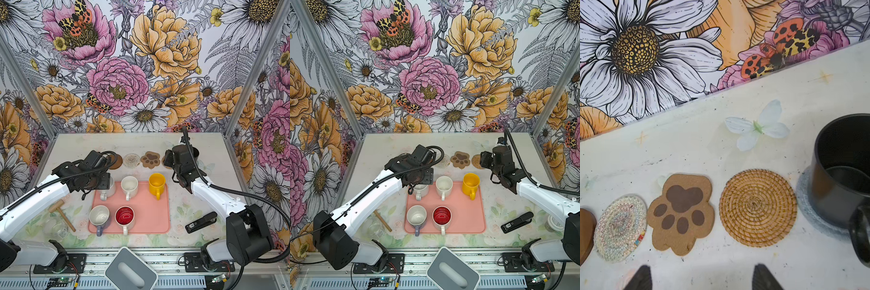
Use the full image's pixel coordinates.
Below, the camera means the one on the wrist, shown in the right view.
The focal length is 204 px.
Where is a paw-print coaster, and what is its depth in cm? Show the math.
Location: (681, 214)
Endpoints: (680, 173), (680, 256)
Size in the image = 256 - 173 = 83 px
Real size ~ 12.5 cm
Depth = focal length * real size / size in the image = 204 * 12.5 / 83 = 30.7 cm
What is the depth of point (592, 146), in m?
0.505
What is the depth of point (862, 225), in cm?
20.6
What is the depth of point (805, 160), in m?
0.302
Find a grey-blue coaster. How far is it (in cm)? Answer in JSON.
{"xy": [803, 195], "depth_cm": 27.3}
